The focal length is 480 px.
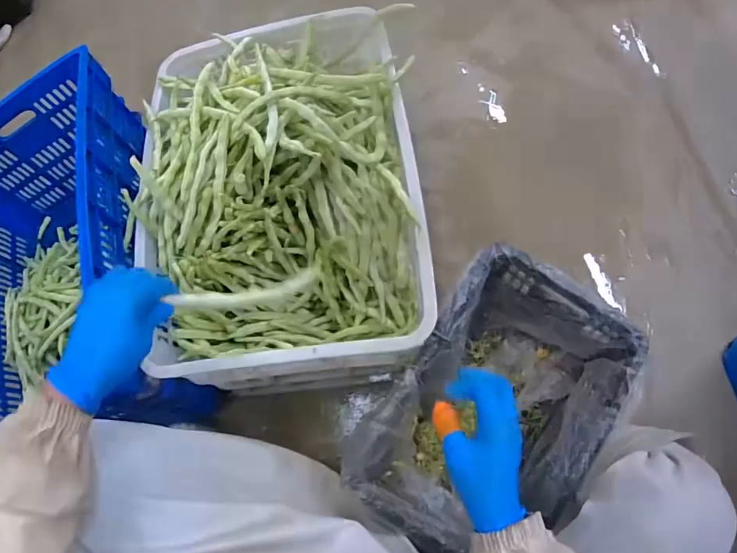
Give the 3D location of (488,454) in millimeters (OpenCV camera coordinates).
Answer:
(102, 145, 372)

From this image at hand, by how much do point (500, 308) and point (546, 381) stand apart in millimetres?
147

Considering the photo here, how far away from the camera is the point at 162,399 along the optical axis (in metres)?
0.64

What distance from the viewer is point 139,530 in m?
0.38

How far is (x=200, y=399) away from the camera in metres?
0.71

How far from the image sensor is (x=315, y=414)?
0.78 m

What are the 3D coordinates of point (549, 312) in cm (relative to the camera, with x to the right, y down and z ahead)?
(27.1, 4.7, 68.2)

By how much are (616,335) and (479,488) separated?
0.35m

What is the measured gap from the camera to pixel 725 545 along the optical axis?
0.29 m

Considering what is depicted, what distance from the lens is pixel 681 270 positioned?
76.5 cm

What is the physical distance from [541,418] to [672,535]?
1.403 feet

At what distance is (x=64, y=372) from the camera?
0.31 meters

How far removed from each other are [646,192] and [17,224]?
1.35m

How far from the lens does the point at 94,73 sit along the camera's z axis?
675 millimetres

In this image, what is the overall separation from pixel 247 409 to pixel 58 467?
0.53 metres

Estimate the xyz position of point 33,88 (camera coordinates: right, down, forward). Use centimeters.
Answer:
(-58.8, -37.4, 66.9)

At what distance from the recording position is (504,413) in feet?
1.29

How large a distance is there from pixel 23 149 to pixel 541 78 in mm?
1087
